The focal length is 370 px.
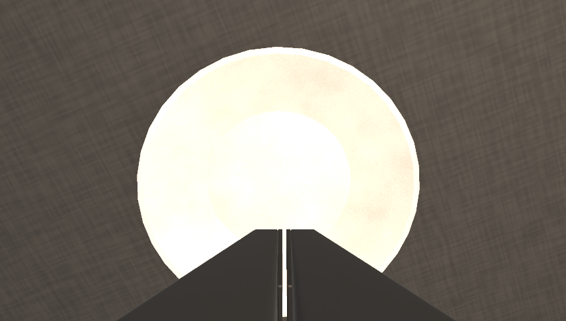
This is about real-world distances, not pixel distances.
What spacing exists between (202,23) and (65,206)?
0.13 m

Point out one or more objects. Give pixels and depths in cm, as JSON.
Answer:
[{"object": "plate", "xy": [277, 160], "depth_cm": 21.0}]

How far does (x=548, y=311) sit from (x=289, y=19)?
251 millimetres

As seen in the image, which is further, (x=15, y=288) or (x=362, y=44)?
(x=15, y=288)

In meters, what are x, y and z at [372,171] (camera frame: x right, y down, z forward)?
(0.050, 0.006, 0.208)

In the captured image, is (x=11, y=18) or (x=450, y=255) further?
(x=450, y=255)

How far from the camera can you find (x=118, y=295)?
232 millimetres

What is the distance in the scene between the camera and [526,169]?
22.2 centimetres

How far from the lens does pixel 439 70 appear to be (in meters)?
0.21

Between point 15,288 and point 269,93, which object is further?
point 15,288

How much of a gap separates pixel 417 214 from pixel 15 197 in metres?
0.24

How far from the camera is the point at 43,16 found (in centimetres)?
19.1

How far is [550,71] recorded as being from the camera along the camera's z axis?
0.21 m

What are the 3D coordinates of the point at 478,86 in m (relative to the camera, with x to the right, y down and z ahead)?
(0.110, -0.041, 0.209)

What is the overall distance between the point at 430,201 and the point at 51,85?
0.23 m

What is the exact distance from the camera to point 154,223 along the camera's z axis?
0.20 metres

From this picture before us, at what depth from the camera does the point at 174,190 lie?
7.97 inches

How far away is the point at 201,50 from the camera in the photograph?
0.20m
